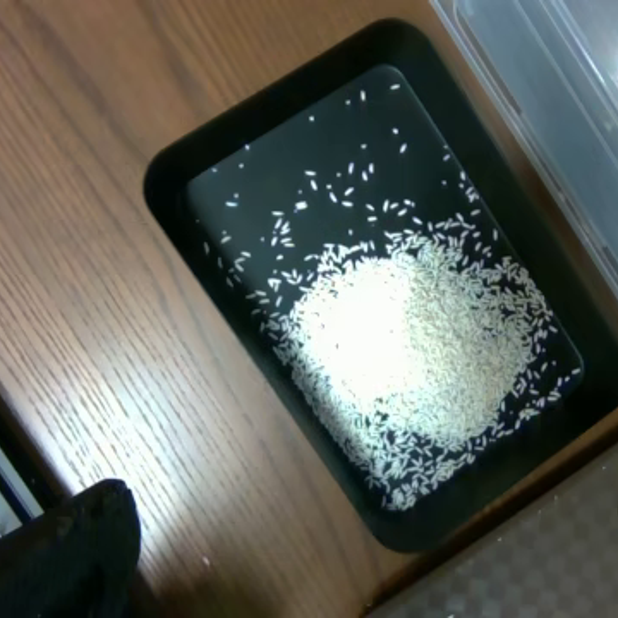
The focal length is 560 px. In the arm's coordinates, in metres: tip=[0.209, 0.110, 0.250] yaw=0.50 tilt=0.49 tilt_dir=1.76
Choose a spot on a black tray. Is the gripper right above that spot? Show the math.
Black tray: at (390, 43)
Going straight down, the gripper lands at: (308, 368)
Gap right in the picture ≈ 0.047 m
Gap up in the picture ≈ 0.202 m
Picture right, in the arm's axes = (cos(yaw), sin(yaw)) = (cos(0.50), sin(0.50)) = (0.878, 0.479)
Picture up, in the arm's axes = (-sin(yaw), cos(yaw)) = (-0.479, 0.878)
Move = gap right × picture right + gap up × picture up = 0.047 × (0.878, 0.479) + 0.202 × (-0.479, 0.878) = (-0.055, 0.200) m
New position = tip + move = (0.209, 0.110) + (-0.055, 0.200) = (0.154, 0.310) m
Length of the move = √((-0.055)² + 0.200²) = 0.207 m
Lined up (within 0.02 m)? 0.207 ≥ 0.02, so no
